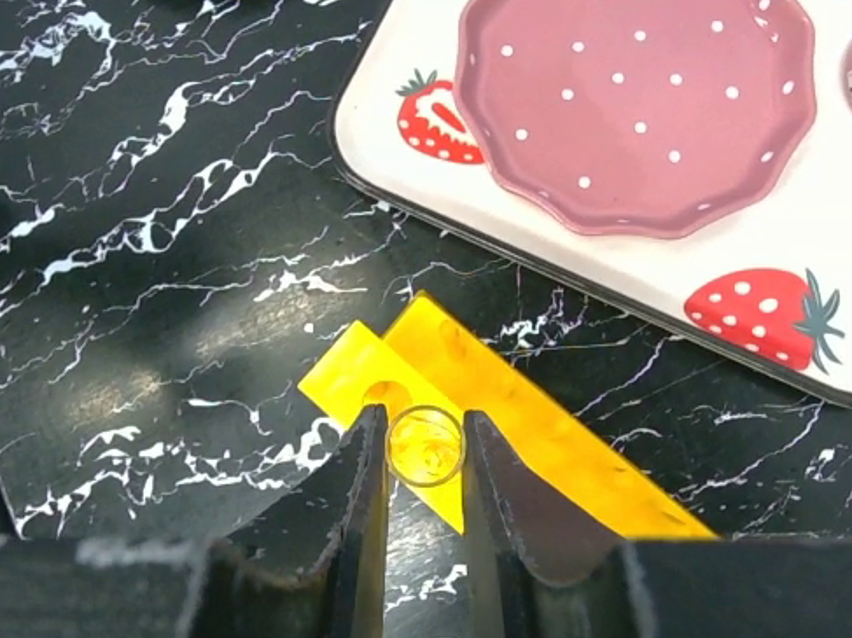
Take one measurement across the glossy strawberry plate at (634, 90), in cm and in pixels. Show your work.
True size: about 19.2 cm
Opposite edges: (459, 68), (813, 78)
Size in the image = sqrt((813 - 459)^2 + (78 - 68)^2) = 354 px
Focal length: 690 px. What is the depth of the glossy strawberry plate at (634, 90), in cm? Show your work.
Distance from the camera = focal length * true size / size in the image = 690 * 19.2 / 354 = 37.4 cm
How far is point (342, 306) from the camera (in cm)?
38.8
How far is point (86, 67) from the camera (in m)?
0.419
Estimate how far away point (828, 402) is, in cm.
36.5
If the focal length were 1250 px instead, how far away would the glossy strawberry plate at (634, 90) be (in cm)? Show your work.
Distance from the camera = focal length * true size / size in the image = 1250 * 19.2 / 354 = 67.8 cm
